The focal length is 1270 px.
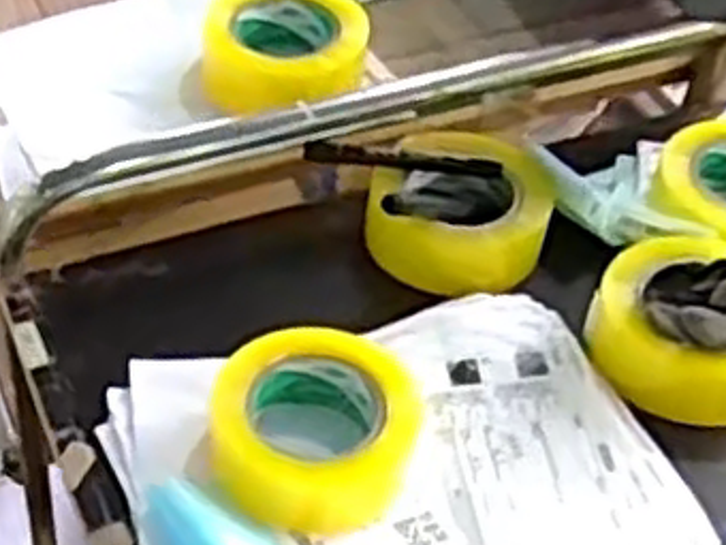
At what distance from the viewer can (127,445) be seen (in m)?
0.773

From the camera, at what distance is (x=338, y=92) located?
0.933 m

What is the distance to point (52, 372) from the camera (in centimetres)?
81.4

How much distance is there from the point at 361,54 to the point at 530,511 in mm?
360

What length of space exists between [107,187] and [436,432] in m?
0.278

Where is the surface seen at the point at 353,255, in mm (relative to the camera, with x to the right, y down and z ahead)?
(-9, -12, 904)

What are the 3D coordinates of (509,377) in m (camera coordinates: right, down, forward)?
(0.088, 0.066, 0.827)

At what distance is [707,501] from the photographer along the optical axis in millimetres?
789

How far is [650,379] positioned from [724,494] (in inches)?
3.12

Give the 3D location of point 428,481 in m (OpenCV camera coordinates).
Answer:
(0.037, 0.126, 0.777)

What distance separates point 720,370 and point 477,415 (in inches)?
5.55

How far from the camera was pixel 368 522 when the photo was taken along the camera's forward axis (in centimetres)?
75.3

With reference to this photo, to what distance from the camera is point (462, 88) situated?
94.1 centimetres

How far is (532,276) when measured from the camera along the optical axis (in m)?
0.906

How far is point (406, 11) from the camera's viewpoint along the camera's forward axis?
1.038 metres

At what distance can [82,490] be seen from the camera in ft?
2.479

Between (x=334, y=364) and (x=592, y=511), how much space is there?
0.170 metres
